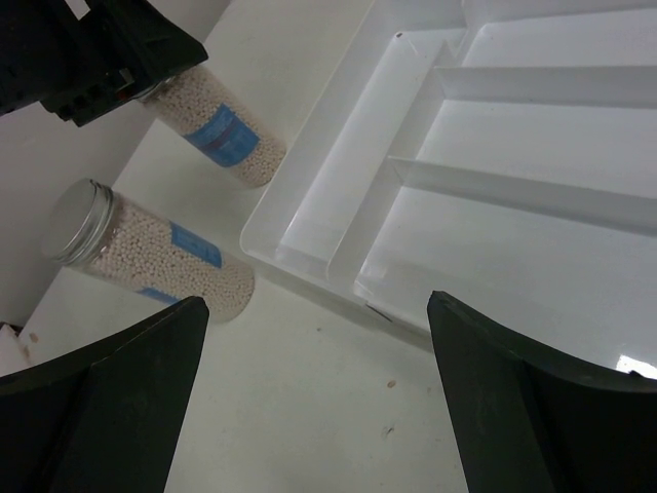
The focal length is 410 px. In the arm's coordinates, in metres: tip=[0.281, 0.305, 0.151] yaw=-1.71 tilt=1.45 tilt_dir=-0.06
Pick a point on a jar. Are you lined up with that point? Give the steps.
Jar: at (101, 235)
Where the gripper would land if it went straight down: (433, 376)
Gap right in the picture ≈ -0.153 m
Gap up in the picture ≈ 0.077 m
Picture right, in the arm's axes = (cos(yaw), sin(yaw)) = (cos(-1.71), sin(-1.71)) = (-0.139, -0.990)
Picture up, in the arm's axes = (-sin(yaw), cos(yaw)) = (0.990, -0.139)
Move = gap right * picture right + gap up * picture up = -0.153 * (-0.139, -0.990) + 0.077 * (0.990, -0.139) = (0.097, 0.141) m
New position = tip + move = (0.281, 0.305) + (0.097, 0.141) = (0.378, 0.446) m
Length of the move = sqrt(0.097^2 + 0.141^2) = 0.171 m
Lined up (within 0.02 m)? 0.171 >= 0.02, so no
